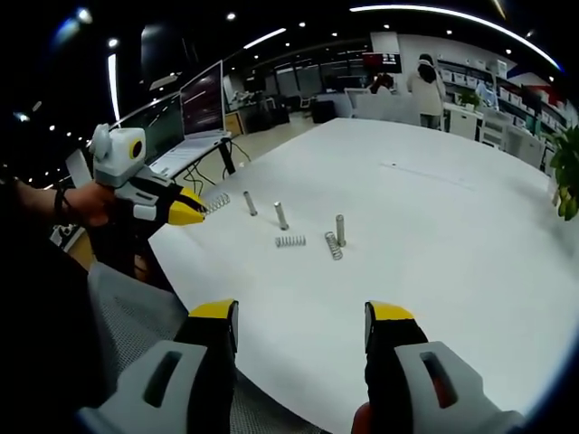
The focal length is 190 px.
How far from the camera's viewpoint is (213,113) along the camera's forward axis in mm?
488

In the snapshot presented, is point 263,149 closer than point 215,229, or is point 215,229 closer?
point 215,229

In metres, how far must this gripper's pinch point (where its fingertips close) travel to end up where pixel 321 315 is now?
0.120

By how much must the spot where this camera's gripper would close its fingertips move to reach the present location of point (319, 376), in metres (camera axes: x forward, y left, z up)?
(0.037, -0.022, -0.114)

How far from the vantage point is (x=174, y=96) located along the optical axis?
3.743 metres

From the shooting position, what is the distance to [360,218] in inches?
13.75

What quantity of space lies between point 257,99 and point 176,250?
543.6 cm

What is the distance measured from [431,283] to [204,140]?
692 millimetres

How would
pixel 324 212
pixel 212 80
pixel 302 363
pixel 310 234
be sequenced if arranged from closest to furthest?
pixel 302 363 → pixel 310 234 → pixel 324 212 → pixel 212 80

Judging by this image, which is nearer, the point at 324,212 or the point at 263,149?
the point at 324,212

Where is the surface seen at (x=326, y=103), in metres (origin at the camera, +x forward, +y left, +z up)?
(3.861, -0.694, 2.759)

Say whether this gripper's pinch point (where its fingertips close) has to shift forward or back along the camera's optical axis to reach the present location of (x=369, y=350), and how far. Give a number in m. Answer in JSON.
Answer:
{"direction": "back", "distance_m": 0.053}

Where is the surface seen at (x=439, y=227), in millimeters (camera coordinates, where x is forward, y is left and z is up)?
(287, -267, -12)

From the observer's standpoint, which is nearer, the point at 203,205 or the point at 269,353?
the point at 269,353

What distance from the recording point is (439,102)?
1.519 m

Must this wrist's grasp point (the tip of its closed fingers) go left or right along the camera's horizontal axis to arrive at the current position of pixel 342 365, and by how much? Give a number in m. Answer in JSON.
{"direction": "right", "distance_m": 0.048}

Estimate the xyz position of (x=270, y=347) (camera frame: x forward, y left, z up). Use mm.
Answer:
(200, 32, -158)

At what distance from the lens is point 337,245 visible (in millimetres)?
308

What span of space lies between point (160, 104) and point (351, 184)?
19.660ft

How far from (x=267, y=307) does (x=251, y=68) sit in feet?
20.168

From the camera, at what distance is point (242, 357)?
0.629 ft

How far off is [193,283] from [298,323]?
0.207 m

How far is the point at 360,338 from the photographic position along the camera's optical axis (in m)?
0.188

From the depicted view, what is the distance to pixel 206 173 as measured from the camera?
9.796 feet

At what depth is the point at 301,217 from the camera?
1.261 ft

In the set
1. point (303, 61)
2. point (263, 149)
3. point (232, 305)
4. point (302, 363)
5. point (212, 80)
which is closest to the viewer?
point (232, 305)

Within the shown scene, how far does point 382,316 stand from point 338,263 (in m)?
0.204
